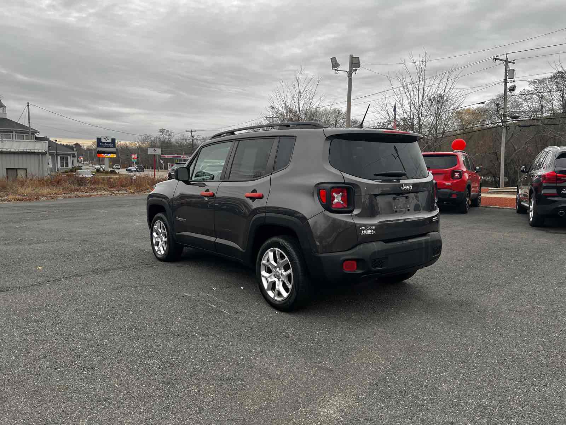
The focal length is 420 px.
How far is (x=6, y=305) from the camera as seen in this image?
14.2ft

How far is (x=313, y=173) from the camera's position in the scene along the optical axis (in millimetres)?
3887

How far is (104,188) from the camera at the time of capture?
26.3m

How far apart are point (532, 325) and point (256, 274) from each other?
262 centimetres

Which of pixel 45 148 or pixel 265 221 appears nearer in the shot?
pixel 265 221

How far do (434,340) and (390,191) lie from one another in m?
1.38

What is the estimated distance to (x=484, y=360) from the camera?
3105mm

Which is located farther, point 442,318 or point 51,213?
point 51,213

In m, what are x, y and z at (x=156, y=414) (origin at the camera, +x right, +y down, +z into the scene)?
(-0.74, 1.18, 2.44)

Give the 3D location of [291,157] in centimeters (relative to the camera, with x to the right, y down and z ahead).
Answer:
(8, -55, 418)

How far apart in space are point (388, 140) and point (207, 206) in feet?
7.47

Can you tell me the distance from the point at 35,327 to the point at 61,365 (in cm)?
94

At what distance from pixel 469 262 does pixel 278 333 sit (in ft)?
12.6

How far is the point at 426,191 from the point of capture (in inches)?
173

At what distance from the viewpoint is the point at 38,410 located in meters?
2.46

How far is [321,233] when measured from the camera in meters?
3.75

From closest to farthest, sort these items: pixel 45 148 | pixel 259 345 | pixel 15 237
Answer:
1. pixel 259 345
2. pixel 15 237
3. pixel 45 148

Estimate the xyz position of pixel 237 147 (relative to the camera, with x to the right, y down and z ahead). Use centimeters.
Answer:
(-54, -77, 496)

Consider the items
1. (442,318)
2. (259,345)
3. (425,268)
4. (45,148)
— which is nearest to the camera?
(259,345)

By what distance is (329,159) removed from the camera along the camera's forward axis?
3.88m

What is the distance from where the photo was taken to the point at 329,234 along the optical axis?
3.73m

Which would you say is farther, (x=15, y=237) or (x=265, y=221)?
(x=15, y=237)

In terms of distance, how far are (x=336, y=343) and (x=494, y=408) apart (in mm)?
1253
